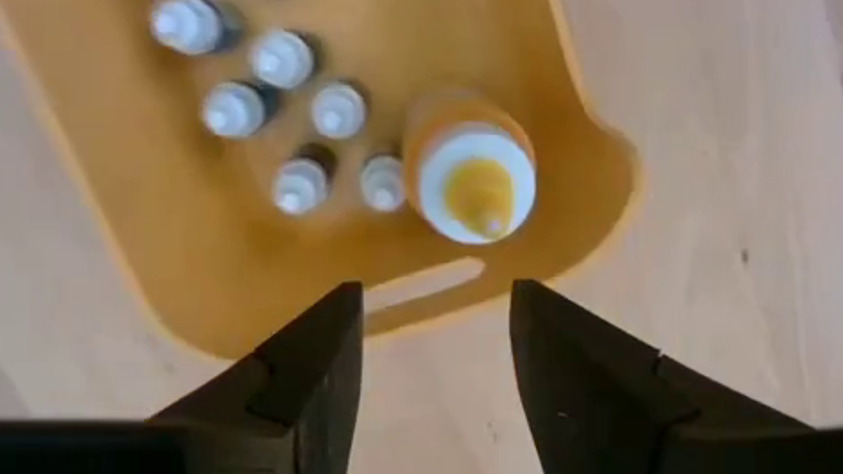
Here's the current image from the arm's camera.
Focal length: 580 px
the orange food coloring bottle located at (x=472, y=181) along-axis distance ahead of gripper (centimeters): 3.3
